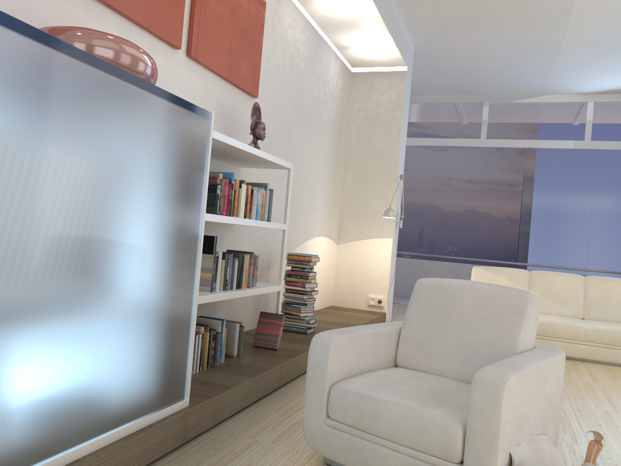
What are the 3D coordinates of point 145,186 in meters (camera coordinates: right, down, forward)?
(-0.65, -0.18, 2.13)

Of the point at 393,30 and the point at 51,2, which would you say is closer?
the point at 51,2

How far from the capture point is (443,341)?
267cm

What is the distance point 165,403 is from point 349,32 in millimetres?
4591

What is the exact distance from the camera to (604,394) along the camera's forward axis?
416 centimetres

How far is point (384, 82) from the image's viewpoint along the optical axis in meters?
6.78

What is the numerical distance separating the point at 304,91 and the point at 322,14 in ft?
2.52

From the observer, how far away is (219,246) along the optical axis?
4.07 m

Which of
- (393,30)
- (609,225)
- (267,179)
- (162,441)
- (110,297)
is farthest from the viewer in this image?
(609,225)

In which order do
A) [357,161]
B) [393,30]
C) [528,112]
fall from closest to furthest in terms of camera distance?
[393,30]
[357,161]
[528,112]

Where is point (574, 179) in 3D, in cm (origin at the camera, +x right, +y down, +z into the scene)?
(410, -83, 836)

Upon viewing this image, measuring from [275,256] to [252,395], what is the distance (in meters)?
2.07

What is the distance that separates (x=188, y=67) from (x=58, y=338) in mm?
2260

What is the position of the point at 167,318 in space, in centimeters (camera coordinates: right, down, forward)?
(-62, 37, 233)

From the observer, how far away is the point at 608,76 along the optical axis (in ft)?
24.4

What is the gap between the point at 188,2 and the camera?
11.3 ft

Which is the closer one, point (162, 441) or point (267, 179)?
point (162, 441)

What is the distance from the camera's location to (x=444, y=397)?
2261 millimetres

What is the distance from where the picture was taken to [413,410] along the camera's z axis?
2133mm

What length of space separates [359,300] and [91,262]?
5.16m

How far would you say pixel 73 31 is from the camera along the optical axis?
2.01 metres

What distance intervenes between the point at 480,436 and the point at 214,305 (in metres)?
2.52

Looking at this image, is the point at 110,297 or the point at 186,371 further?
the point at 186,371
